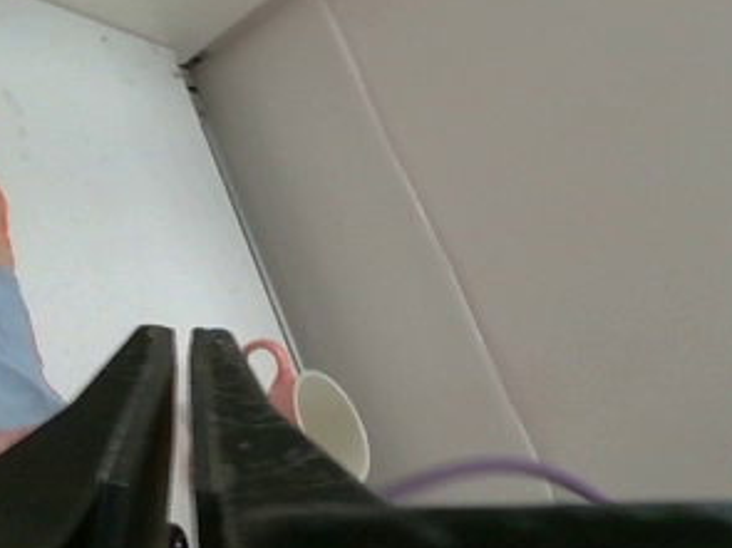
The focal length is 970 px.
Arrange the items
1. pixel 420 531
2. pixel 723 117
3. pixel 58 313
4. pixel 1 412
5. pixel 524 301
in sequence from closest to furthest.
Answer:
pixel 420 531
pixel 1 412
pixel 58 313
pixel 723 117
pixel 524 301

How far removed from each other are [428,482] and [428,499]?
0.015 meters

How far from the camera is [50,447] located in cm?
9.2

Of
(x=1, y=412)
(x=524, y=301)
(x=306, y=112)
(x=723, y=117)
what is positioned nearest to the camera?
(x=1, y=412)

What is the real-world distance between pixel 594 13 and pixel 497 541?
33.70 inches

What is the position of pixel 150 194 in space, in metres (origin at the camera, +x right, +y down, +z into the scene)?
(-0.181, -0.067, 0.795)

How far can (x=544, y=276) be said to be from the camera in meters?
0.847

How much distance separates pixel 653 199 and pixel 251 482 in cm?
76.8

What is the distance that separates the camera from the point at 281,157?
3.173 feet

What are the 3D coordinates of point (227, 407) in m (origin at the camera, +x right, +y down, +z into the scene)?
(-0.015, 0.014, 0.105)

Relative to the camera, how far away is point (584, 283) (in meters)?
0.834

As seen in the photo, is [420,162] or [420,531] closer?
[420,531]

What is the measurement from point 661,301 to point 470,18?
29.7cm

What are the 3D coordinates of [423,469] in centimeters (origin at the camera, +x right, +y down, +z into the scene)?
(4.7, 17.2, 88.2)

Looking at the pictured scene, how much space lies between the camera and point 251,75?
98.9 cm

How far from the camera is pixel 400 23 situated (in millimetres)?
918

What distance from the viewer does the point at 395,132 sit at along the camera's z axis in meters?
0.915

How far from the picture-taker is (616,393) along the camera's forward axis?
81.7 cm

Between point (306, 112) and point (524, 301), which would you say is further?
point (306, 112)

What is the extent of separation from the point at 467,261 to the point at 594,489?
0.214m

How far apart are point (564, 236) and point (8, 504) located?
790 mm

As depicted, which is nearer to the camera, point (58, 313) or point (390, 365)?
point (58, 313)

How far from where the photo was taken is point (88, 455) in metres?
0.090
